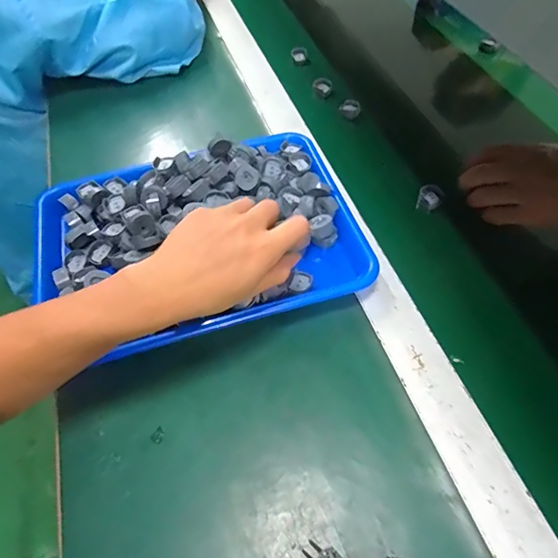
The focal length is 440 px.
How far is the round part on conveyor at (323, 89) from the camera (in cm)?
67.7
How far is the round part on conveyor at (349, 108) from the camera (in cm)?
63.2
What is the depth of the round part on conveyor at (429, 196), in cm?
52.4
